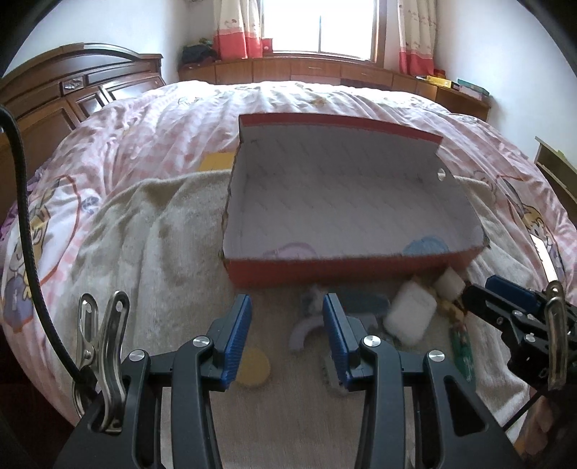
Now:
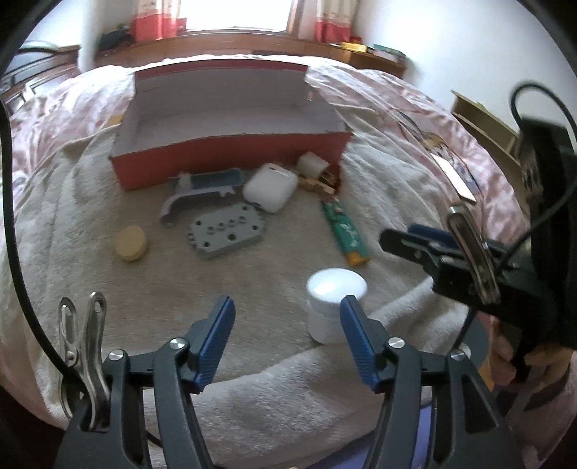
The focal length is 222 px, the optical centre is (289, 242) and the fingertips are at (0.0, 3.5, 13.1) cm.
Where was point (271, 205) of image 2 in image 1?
[411, 339]
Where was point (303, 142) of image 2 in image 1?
[447, 258]
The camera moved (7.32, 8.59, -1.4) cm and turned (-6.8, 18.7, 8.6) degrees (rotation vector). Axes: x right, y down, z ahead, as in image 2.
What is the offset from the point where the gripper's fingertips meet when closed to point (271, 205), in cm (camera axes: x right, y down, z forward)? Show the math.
In image 1: (411, 339)
Lens distortion: too large to triangulate
Estimated depth ≈ 20.2 cm
Right of the camera = (x - centre x) * depth / focal length = (271 - 289) * 20.2 / 222 = -1.6 cm
Down from the camera = (y - centre y) * depth / focal length = (205 - 242) * 20.2 / 222 = -3.4 cm
Offset = (right, down, depth) - fingertips = (-1.6, -3.4, 20.2) - (0.0, 3.5, 13.1) = (-1.6, -6.9, 7.1) cm
Is that point where the fingertips would close? no
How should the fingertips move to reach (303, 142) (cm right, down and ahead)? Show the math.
In image 1: (447, 258)
Lens distortion: too large to triangulate
Estimated depth ≈ 23.0 cm
Right of the camera ≈ 1.6 cm
Down from the camera ≈ -11.2 cm
Offset = (right, down, depth) - fingertips = (1.6, -11.2, 23.0) - (0.0, 3.5, 13.1) = (1.6, -14.7, 9.9) cm
Is that point where the fingertips would close? no
